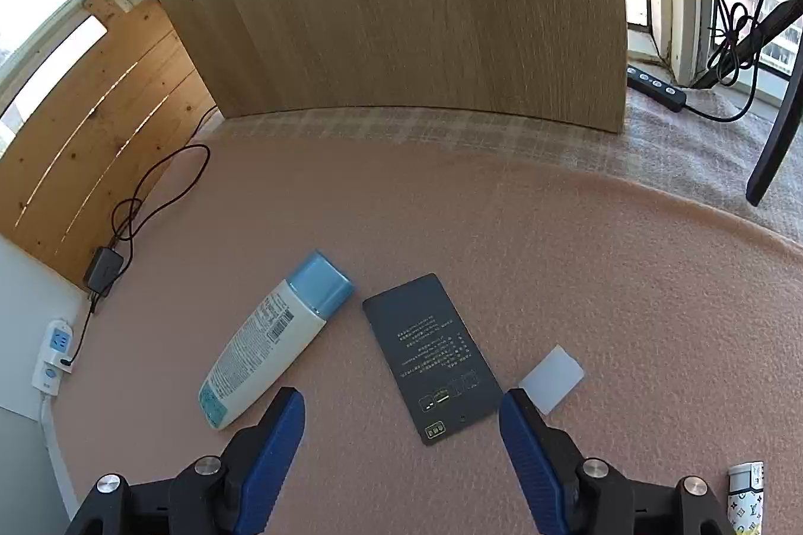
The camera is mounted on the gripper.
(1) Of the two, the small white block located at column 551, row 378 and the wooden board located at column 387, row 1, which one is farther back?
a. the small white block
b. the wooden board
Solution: b. the wooden board
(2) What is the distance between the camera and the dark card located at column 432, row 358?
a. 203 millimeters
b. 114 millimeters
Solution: a. 203 millimeters
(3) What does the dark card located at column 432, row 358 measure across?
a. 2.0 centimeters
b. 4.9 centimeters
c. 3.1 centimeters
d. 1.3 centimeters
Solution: b. 4.9 centimeters
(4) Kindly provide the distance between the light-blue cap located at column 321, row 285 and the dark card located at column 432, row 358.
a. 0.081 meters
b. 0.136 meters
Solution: a. 0.081 meters
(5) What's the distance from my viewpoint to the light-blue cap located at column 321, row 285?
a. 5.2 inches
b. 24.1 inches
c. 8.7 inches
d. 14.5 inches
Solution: c. 8.7 inches
